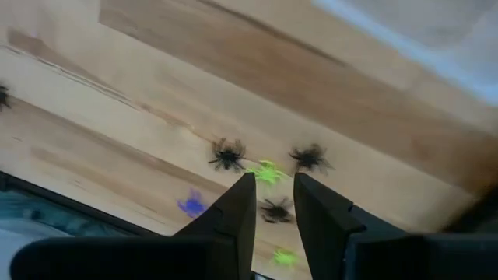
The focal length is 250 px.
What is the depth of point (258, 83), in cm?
17.4
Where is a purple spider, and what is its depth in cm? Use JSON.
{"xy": [192, 206], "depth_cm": 23.9}
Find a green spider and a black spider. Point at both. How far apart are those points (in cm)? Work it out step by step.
Green spider: at (284, 257), depth ≈ 25.8 cm
Black spider: at (229, 154), depth ≈ 20.5 cm
Offset in the image plane ≈ 12.0 cm
Depth offset = 25.8 − 20.5 = 5.3 cm
Straight-line distance = √(offset in the image plane² + depth offset²) = √(12.0² + 5.3²) = 13.1 cm
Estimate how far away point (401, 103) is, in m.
0.17
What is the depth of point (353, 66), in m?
0.16
